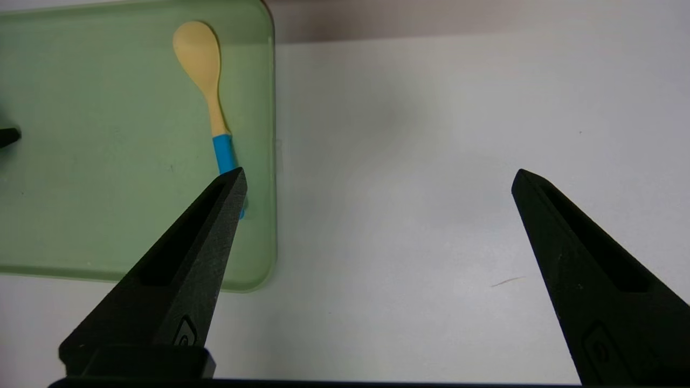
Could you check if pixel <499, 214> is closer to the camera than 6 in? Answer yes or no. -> No.
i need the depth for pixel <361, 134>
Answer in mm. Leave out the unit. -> 304
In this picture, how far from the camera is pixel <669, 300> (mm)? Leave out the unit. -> 66
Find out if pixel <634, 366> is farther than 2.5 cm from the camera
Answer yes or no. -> Yes.
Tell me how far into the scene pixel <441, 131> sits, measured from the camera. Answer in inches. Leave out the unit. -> 11.5
